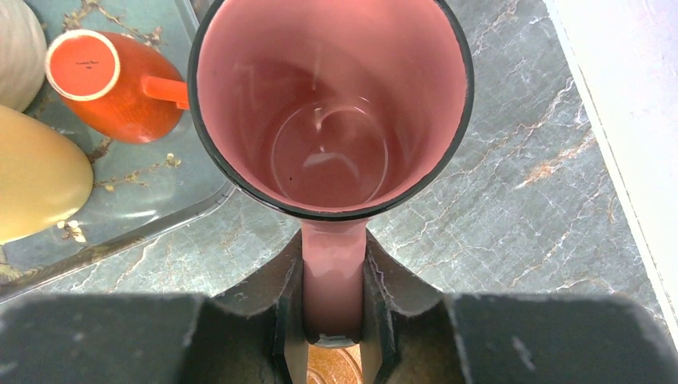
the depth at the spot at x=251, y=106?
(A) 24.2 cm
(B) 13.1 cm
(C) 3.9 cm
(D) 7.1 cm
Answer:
(B)
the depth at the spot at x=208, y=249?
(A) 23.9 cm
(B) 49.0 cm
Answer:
(A)
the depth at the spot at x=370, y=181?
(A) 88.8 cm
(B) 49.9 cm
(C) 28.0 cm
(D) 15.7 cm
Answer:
(D)
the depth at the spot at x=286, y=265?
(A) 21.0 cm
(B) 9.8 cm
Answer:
(B)
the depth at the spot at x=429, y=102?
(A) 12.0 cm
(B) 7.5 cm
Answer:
(A)
